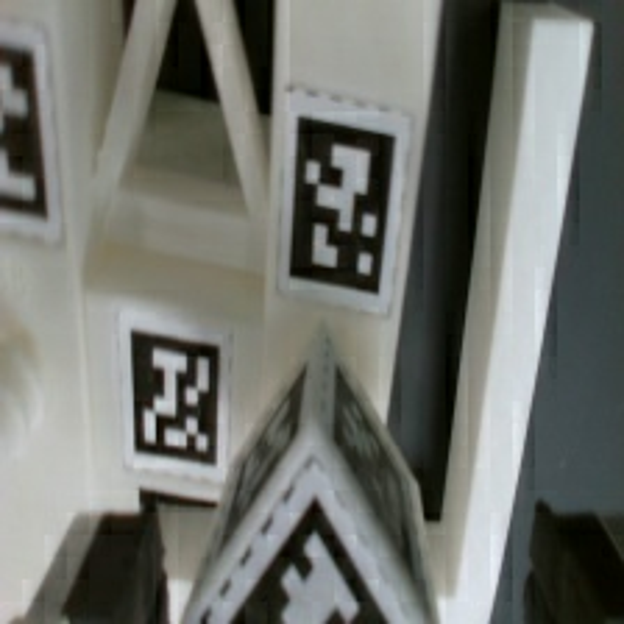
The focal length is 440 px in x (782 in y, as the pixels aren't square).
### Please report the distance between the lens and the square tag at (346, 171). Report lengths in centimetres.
I'd say 8.7 cm.

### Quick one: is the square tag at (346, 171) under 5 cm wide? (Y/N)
Y

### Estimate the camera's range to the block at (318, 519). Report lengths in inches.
The block at (318, 519) sits about 2.6 in away.

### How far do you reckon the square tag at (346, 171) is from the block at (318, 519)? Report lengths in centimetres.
I get 4.0 cm.

